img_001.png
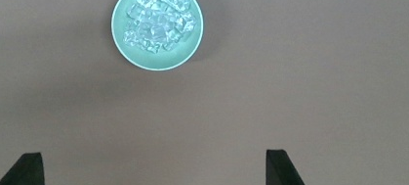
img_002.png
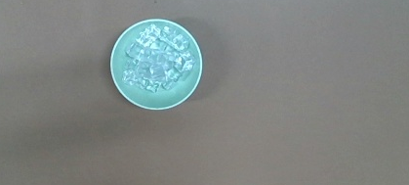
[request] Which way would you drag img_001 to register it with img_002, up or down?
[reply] Down
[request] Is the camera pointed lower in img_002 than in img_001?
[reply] No
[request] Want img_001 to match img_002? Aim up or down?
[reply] Up
